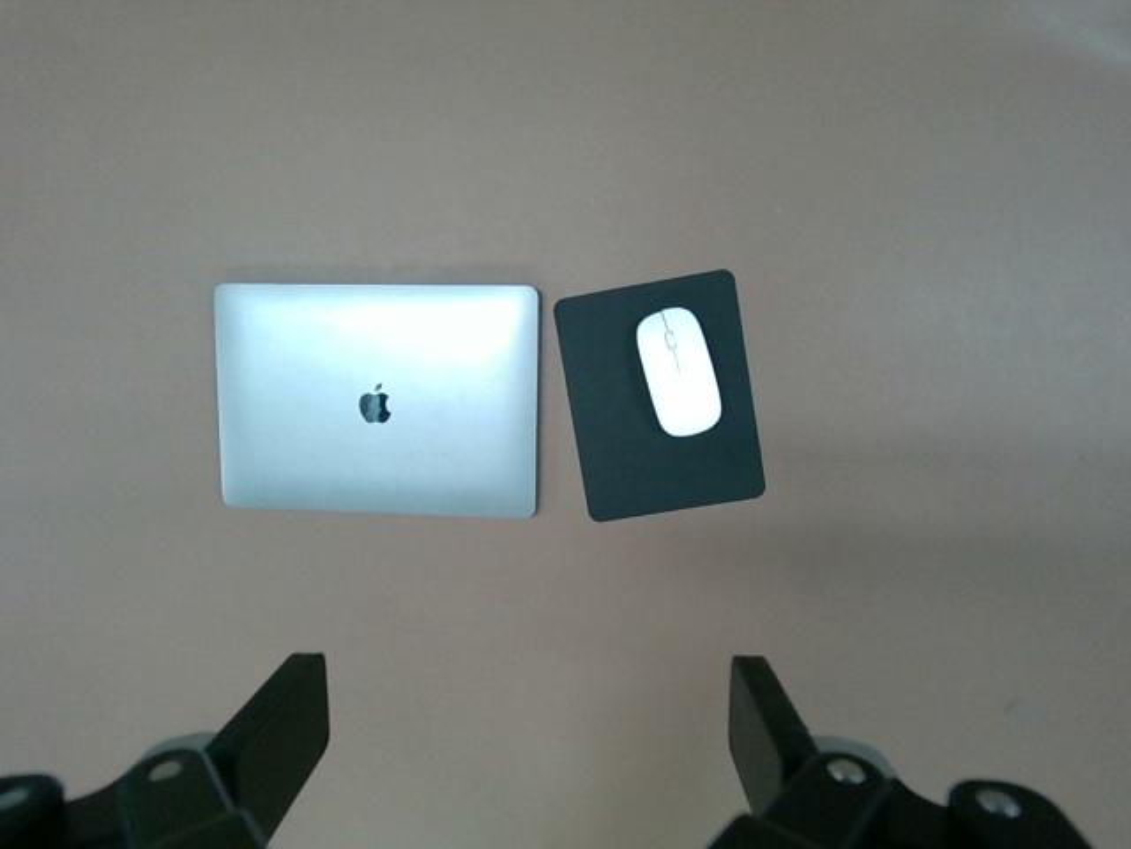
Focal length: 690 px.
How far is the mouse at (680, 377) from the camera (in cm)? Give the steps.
True size ≈ 11.3 cm
Opposite edges: (662, 311), (696, 434)
Apparent size = √((696 − 662)² + (434 − 311)²) = 128 px
Distance from the camera = focal length × true size / apparent size = 690 × 11.3 / 128 = 60.9 cm
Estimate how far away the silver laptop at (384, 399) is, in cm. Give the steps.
True size ≈ 30.5 cm
Opposite edges: (217, 398), (535, 400)
Apparent size = √((535 − 217)² + (400 − 398)²) = 318 px
Distance from the camera = focal length × true size / apparent size = 690 × 30.5 / 318 = 66.2 cm
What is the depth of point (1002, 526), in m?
0.619
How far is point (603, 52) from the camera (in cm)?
59.7
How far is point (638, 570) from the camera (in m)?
0.646
